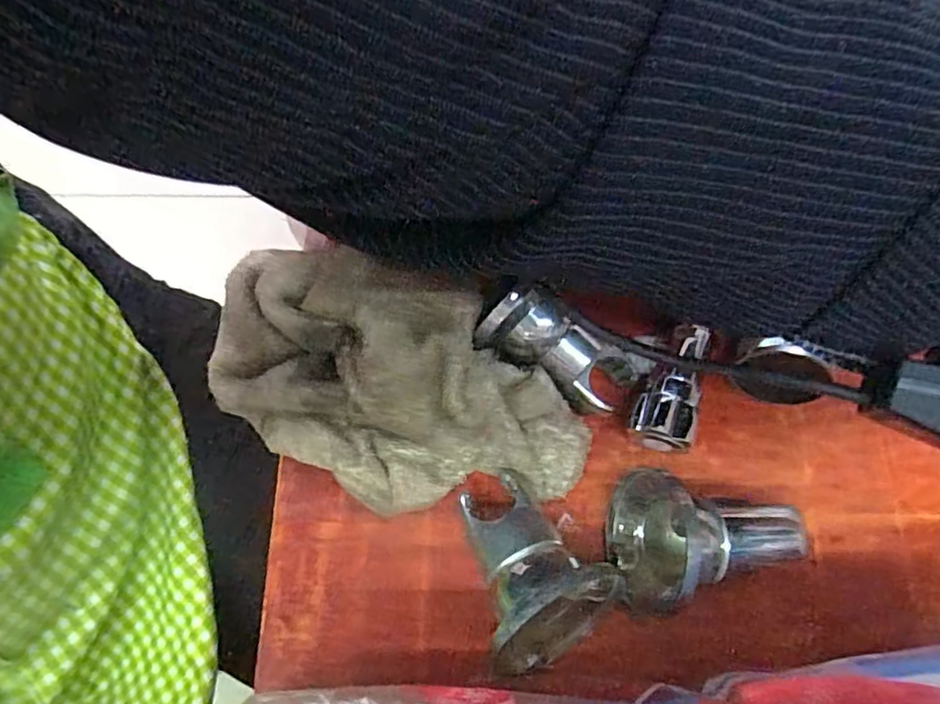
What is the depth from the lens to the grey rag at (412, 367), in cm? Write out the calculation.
Opposite edges: (216, 331), (587, 459)
Real span across the view ≈ 18.5 cm
Span in the image = √((587 − 216)² + (459 − 331)²) = 392 px
Focal length ≈ 610 px
Depth = focal length × real span / span in the image = 610 × 18.5 / 392 = 28.8 cm
